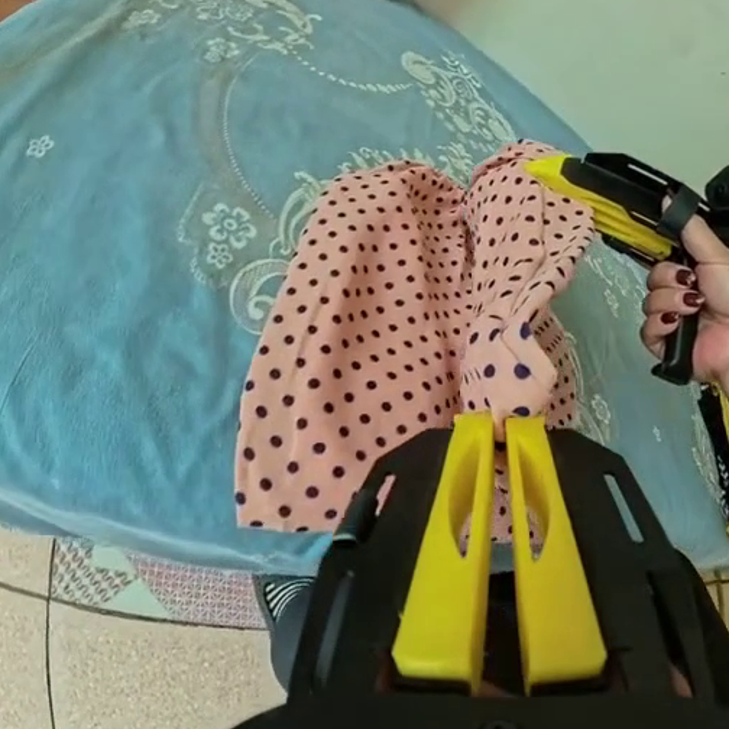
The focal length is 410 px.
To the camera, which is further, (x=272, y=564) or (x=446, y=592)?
(x=272, y=564)

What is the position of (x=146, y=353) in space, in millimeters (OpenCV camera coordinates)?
(-106, -8, 190)

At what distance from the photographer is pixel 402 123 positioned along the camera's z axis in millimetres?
393

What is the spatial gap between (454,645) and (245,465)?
0.142 metres

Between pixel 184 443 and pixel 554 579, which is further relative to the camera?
pixel 184 443

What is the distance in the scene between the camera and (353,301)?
0.752 feet

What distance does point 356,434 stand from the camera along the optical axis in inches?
7.82

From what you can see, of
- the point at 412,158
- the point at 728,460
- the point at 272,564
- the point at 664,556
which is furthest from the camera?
the point at 728,460

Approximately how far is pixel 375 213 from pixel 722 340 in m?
0.243

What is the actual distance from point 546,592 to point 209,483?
0.160 m

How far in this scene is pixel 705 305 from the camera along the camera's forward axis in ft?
0.646

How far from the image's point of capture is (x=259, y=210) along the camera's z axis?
0.260 m

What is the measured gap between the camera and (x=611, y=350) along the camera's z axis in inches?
16.69

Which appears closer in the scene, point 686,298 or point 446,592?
point 446,592

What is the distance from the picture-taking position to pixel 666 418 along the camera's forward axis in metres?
0.436

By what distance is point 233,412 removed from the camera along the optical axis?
7.75 inches

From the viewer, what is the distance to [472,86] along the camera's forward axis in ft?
1.755

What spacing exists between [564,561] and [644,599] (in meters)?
0.017

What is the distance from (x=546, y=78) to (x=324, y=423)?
83.1 centimetres

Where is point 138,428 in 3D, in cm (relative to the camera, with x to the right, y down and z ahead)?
(-10.4, 2.4, 17.5)

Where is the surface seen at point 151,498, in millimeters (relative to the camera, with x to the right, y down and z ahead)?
(-100, 54, 172)

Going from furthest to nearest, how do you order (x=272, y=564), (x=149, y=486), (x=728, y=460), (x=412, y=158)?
(x=728, y=460) → (x=412, y=158) → (x=272, y=564) → (x=149, y=486)

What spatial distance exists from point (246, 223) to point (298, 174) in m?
0.069
